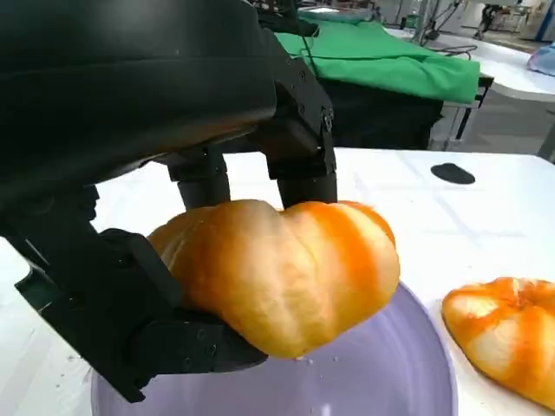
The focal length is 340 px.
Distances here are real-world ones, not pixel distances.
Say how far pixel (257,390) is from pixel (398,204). Best guess: 26.7 cm.
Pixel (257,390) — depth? Its depth is about 19.4 cm.
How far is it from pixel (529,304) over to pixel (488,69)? Roughly 76.6 cm in a straight line.
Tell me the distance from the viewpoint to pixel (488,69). Its depth is about 79.5 cm.
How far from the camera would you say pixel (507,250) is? 33.0 cm or so.
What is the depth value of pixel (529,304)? 22.2 cm, roughly.
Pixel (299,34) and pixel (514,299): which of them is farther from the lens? That's pixel (299,34).
